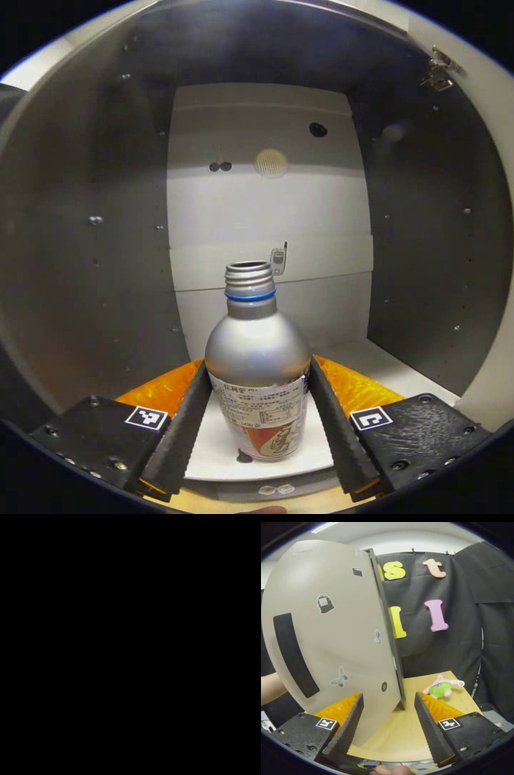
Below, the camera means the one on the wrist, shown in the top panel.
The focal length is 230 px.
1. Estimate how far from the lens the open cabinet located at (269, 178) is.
about 34.8 cm
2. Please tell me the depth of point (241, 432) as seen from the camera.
about 10.2 cm
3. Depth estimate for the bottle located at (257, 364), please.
about 9.4 cm
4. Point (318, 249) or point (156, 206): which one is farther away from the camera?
point (318, 249)
